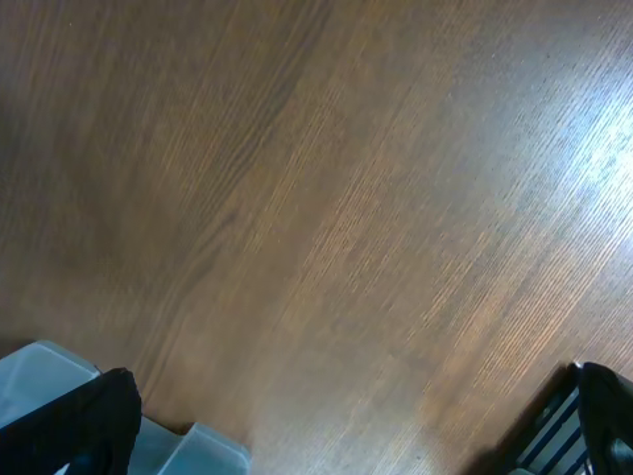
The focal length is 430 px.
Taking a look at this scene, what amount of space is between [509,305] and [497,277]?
1.07 inches

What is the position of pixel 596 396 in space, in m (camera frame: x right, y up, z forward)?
(0.057, -0.032, 0.083)

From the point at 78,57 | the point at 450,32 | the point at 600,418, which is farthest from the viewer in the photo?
the point at 78,57

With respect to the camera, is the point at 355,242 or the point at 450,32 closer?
the point at 450,32

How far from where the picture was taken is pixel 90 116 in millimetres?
349

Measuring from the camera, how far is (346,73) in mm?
314

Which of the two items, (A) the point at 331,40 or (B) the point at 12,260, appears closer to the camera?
(A) the point at 331,40

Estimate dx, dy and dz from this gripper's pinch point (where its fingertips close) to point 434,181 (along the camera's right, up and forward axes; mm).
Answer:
(86, 78, 232)

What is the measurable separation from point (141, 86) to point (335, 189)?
6.66 inches

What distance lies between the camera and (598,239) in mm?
322

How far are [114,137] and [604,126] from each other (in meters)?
0.377

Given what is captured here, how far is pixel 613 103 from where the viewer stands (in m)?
0.295

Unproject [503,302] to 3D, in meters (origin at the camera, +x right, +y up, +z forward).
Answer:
(0.155, -0.054, 0.346)

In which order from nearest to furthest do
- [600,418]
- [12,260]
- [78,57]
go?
[600,418]
[78,57]
[12,260]

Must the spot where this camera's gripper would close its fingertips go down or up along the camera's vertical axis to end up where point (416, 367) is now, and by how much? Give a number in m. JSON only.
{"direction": "down", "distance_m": 0.080}

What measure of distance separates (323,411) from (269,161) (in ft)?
0.761

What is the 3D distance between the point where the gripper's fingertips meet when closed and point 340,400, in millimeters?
319

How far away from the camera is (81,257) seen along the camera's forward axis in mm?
386

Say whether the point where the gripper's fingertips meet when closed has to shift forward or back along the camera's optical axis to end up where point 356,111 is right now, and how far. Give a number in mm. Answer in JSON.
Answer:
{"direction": "forward", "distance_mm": 226}

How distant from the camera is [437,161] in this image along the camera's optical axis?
322 mm

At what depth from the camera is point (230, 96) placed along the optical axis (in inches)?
13.00

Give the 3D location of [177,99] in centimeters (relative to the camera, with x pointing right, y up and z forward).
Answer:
(-10.6, 10.6, 33.6)

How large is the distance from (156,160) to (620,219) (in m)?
0.369

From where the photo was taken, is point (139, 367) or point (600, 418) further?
point (139, 367)

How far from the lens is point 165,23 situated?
0.322m

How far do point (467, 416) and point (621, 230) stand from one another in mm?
205

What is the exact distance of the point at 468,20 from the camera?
29.3 cm
